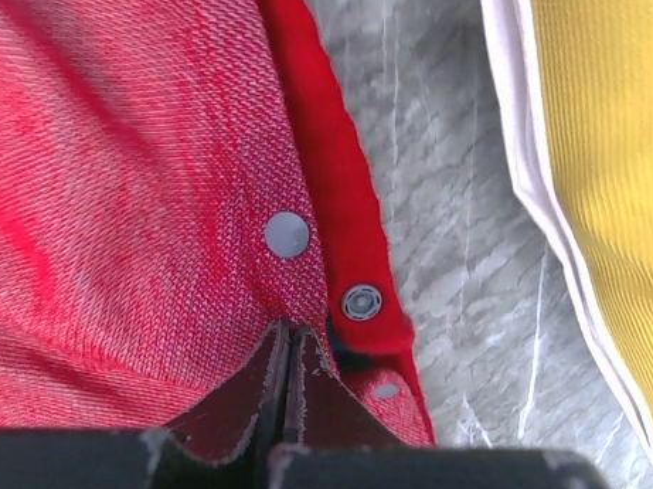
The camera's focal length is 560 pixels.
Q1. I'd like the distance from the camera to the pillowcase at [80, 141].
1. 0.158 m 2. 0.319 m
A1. 1

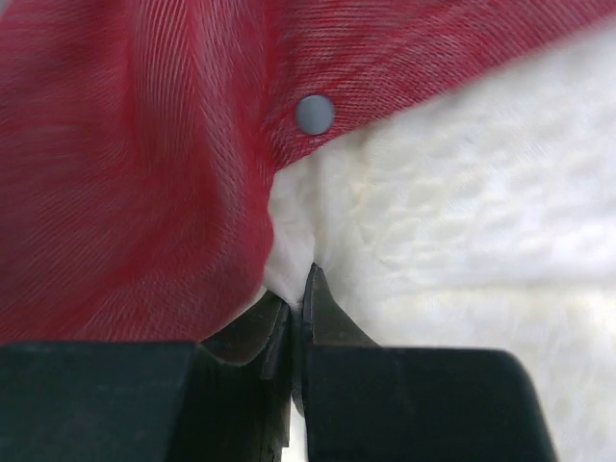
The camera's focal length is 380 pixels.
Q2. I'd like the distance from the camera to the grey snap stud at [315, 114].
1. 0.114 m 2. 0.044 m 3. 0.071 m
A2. 1

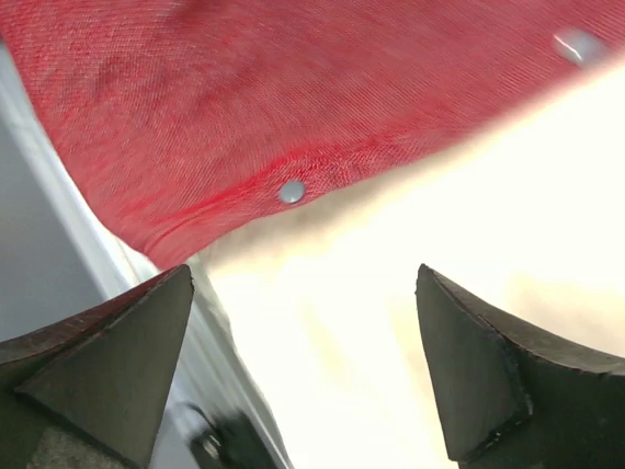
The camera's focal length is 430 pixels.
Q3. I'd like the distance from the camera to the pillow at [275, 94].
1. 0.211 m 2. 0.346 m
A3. 1

